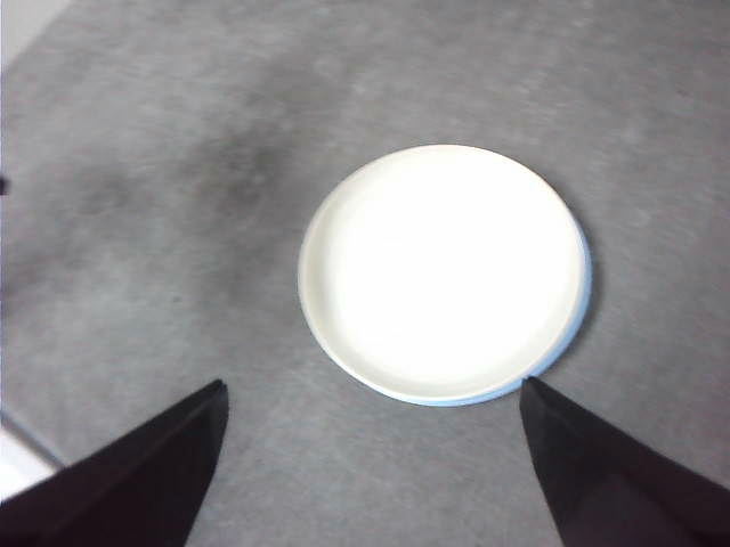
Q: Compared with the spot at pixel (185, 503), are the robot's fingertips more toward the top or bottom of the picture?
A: The robot's fingertips are closer to the top edge than the spot at pixel (185, 503).
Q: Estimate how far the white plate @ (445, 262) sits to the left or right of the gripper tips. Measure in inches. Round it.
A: That's 2 inches right.
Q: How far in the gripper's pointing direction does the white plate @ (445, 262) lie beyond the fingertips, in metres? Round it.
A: About 0.27 metres, forward only.
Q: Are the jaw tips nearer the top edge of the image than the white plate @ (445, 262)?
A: No.
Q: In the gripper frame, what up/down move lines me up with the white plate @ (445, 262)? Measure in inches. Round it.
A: Move 3 inches down.
